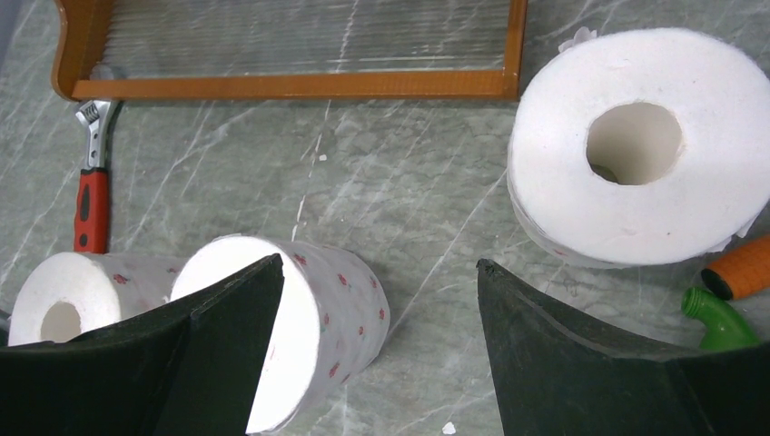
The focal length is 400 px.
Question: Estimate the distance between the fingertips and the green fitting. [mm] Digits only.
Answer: 228

